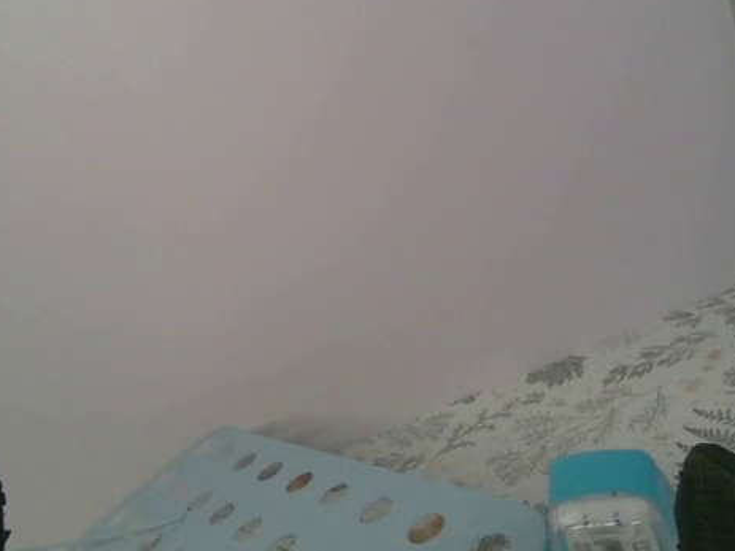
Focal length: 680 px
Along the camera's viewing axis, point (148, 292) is sixty-two centimetres out.
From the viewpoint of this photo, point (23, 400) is sixty-six centimetres away.
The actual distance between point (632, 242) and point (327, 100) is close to thirty centimetres.
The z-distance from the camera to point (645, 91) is fifty-seven centimetres.
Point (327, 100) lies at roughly fifty-six centimetres from the camera.
